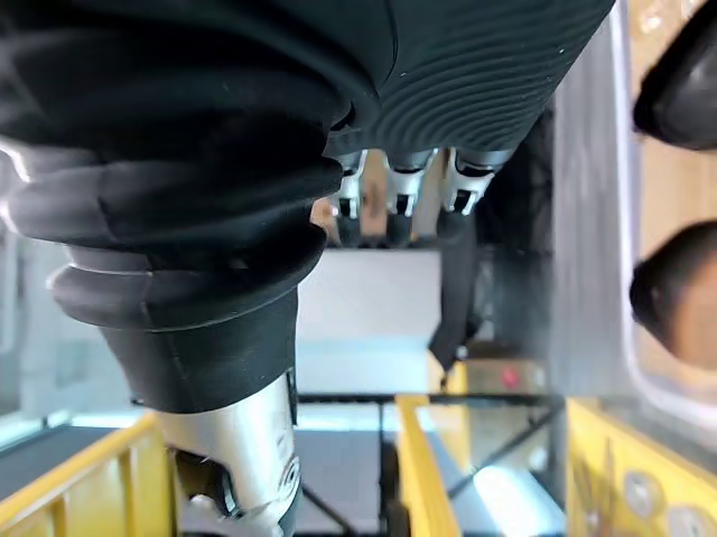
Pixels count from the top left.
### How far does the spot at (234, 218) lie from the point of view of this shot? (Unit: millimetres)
The camera is 61 mm from the spot at (234, 218).

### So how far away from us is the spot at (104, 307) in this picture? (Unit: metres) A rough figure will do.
It's 0.06 m away.

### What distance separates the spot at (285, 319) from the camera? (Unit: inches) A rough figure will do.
3 in or so.

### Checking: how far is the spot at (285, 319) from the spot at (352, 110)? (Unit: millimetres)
Roughly 52 mm.

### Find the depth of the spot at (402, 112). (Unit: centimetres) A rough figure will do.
Around 9 cm.

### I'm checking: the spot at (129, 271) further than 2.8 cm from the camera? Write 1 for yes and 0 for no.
1

